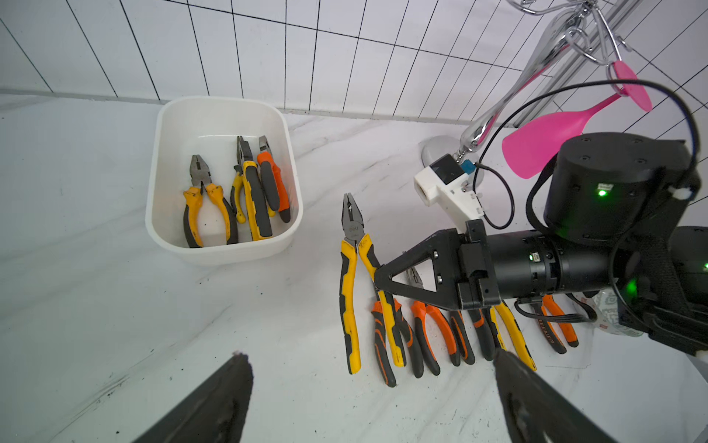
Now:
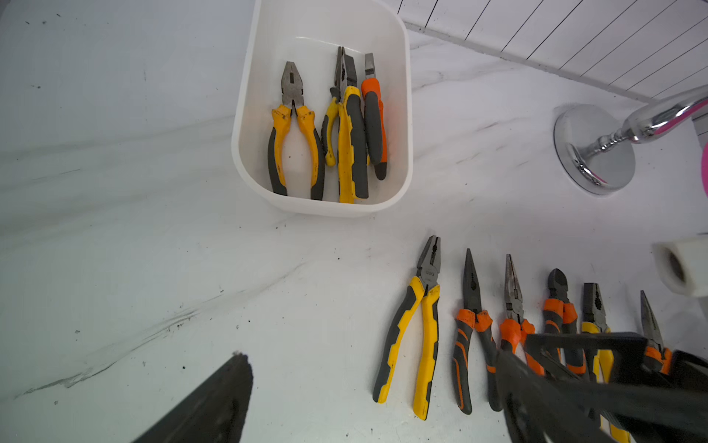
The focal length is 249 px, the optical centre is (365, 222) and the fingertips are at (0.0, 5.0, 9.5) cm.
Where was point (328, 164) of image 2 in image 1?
[239, 221]
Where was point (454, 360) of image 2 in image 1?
[375, 346]
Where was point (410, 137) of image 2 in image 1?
[297, 184]
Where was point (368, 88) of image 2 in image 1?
[262, 159]
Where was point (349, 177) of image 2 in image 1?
[254, 224]
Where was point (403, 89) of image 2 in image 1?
[288, 155]
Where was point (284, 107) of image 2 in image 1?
[194, 188]
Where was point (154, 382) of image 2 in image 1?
out of view
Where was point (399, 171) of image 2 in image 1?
[296, 209]
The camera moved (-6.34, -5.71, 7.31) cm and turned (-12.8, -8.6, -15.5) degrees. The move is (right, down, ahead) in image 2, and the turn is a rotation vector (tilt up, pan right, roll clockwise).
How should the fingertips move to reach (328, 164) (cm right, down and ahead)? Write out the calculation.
Same point in image 1: (239, 221)
Lens distortion: small
Without the rotation = (239, 221) rotated by (12.8, 8.6, 15.5) degrees = (291, 138)
Parallax in x = 291 - 328 = -37 px
Pixels from centre = 291 - 365 = -74 px
Depth = (focal length * move right - pixels from centre * move ahead) / parallax = (249 * (-6.34) - (-74) * 7.31) / (-37) = (-1578.66 - (-540.94)) / (-37) = -1037.72 / (-37) = 28.0 cm
Right of the camera ~ -4.2 cm
Down from the camera ~ -6.1 cm
From the fingertips = (right, down, depth) - fingertips = (-4.2, -6.1, 28.0) - (0.0, 5.0, 9.5) = (-4.2, -11.1, 18.5) cm
Between the fingers? no
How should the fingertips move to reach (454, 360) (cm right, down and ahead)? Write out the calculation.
Same point in image 1: (375, 346)
Lens distortion: small
Without the rotation = (375, 346) rotated by (12.8, 8.6, 15.5) degrees = (386, 287)
Parallax in y = 287 - 360 = -73 px
Pixels from centre = 287 - 222 = 65 px
Depth = (focal length * move down - pixels from centre * move ahead) / parallax = (249 * (-5.71) - 65 * 7.31) / (-73) = (-1421.79 - 475.15) / (-73) = -1896.94 / (-73) = 26.0 cm
Right of the camera ~ 9.2 cm
Down from the camera ~ 13.5 cm
From the fingertips = (right, down, depth) - fingertips = (9.2, 13.5, 26.0) - (0.0, 5.0, 9.5) = (9.2, 8.5, 16.5) cm
Between the fingers? no
